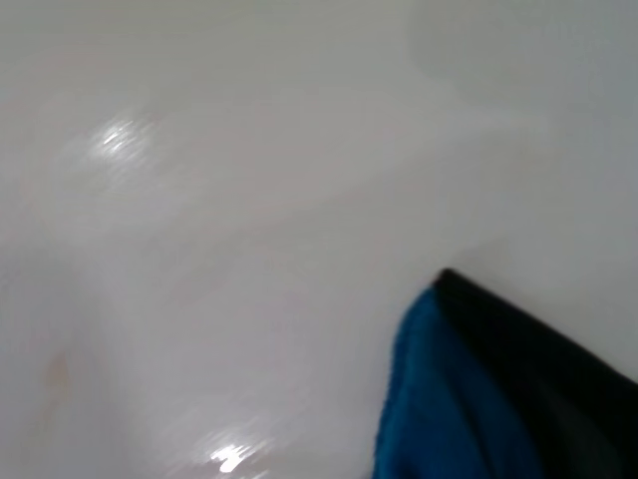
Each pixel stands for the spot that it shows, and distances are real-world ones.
What is the Euclidean distance between point <415, 103> and point <156, 241>?
Answer:
Going straight from point <415, 103> to point <156, 241> covers 0.120 m.
Can you tell how far point <41, 310> is from the camera?
Answer:
From the look of it, point <41, 310> is 0.246 m from the camera.
Depth to point <134, 398>, please.
Answer:
The camera's distance to point <134, 398> comes out to 0.238 m.
quick q: point <286, 106> under 0.6 m from the cam?
Answer:
Yes
